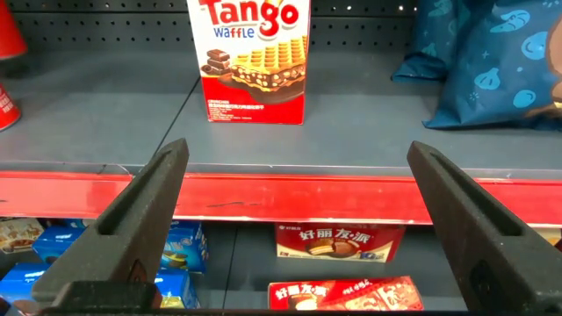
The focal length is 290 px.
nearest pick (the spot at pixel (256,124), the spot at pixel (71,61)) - The spot at pixel (256,124).
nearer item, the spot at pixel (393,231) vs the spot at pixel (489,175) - The spot at pixel (489,175).
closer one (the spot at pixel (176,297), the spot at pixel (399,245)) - The spot at pixel (176,297).
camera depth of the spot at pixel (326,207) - 24 centimetres.
